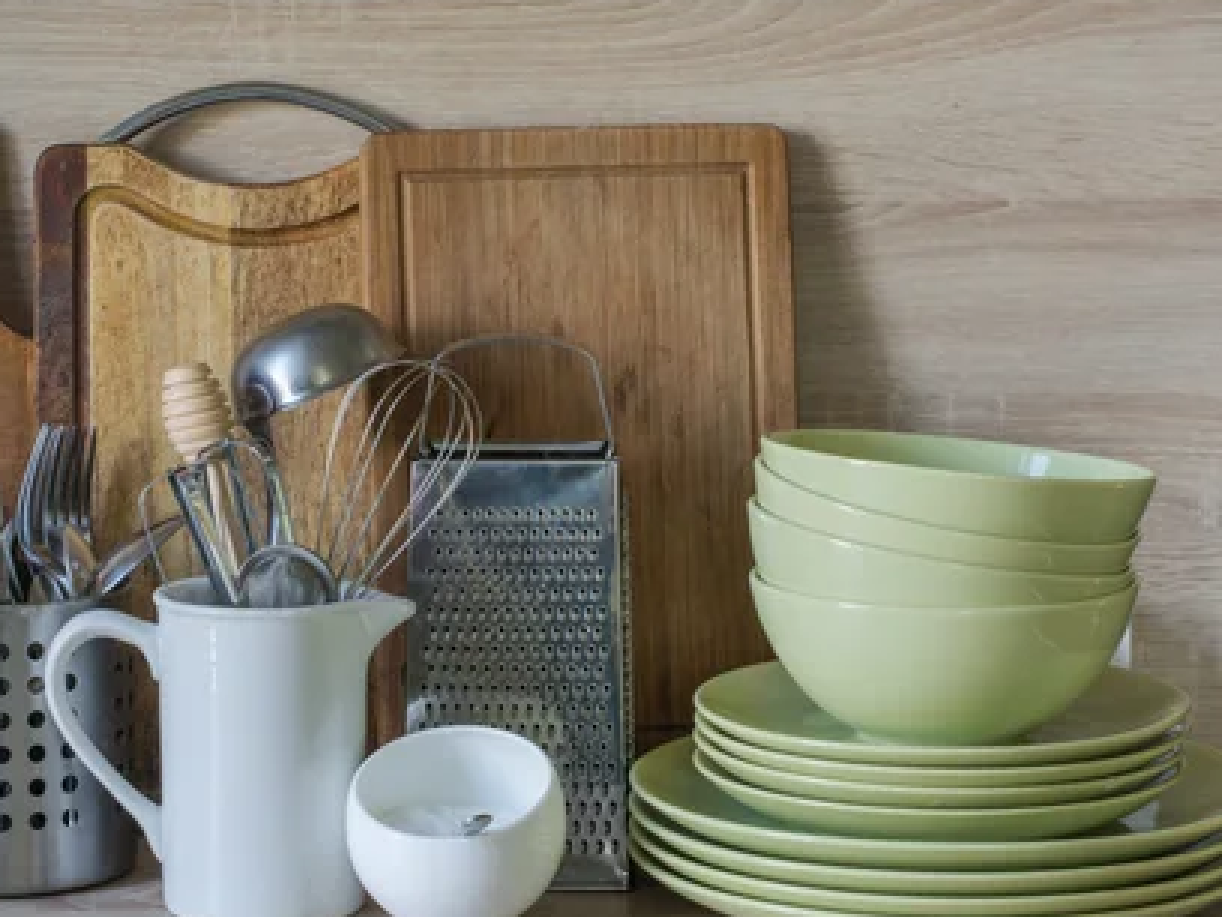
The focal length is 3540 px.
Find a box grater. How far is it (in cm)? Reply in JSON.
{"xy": [534, 618], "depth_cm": 157.0}
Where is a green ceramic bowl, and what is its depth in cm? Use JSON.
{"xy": [968, 483], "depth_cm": 144.3}
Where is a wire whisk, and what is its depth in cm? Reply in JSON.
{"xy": [384, 465], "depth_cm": 167.8}
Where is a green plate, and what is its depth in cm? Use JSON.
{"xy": [1118, 840], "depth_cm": 145.5}
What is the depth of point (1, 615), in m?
1.550
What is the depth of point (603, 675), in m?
1.570
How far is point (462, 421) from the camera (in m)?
1.669
